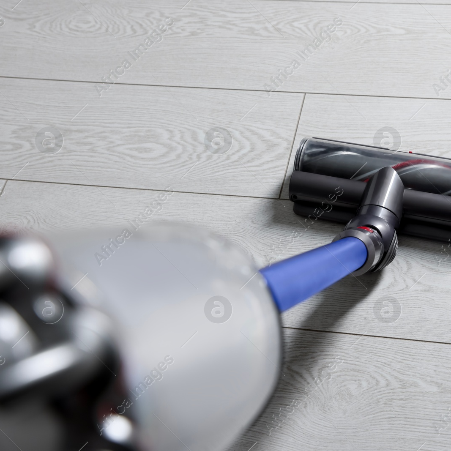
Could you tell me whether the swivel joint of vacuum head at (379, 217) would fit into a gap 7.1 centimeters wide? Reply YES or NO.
YES
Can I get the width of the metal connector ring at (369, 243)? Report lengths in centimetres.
Best guess: 4.9 centimeters.
